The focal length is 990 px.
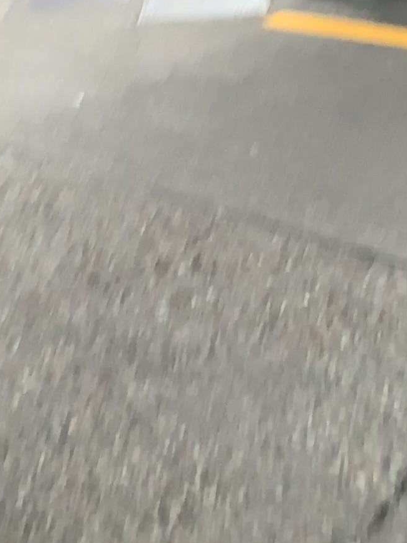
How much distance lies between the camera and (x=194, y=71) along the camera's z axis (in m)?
4.56

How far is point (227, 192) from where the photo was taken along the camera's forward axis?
3.42m

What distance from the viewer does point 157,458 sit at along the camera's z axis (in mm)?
2285

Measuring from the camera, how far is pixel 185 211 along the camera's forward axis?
10.9ft

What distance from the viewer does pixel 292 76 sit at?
4365 mm

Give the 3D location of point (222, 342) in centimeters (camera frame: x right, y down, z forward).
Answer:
(5, 19, 264)

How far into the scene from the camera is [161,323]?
275cm

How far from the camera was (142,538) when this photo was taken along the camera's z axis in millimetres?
2088

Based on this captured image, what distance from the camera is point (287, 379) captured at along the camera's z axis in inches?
97.3

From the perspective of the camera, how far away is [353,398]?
93.7 inches
